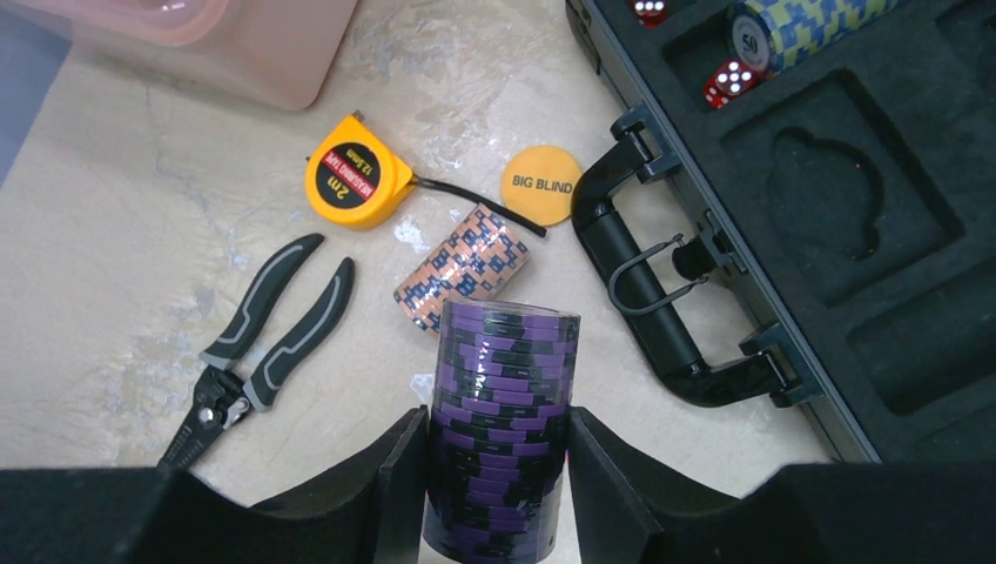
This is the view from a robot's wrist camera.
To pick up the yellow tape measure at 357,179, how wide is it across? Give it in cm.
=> 5.8 cm.
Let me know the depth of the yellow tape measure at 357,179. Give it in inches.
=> 11.6 in.
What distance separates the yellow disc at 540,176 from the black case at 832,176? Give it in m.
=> 0.148 m.
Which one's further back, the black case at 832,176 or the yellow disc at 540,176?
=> The yellow disc.
